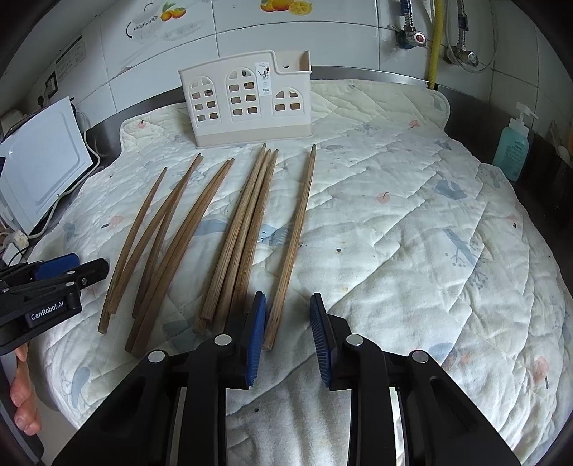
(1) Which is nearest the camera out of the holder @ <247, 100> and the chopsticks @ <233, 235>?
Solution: Closer: the chopsticks
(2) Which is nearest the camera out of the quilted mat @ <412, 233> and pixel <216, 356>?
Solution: Closer: pixel <216, 356>
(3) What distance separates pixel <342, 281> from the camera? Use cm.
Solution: It's 13.4 cm away.
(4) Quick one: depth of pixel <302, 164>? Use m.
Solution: I'd say 0.242 m.
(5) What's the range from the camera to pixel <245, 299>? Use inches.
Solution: 5.1 in or so.
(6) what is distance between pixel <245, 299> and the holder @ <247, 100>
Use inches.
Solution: Just about 10.7 in.
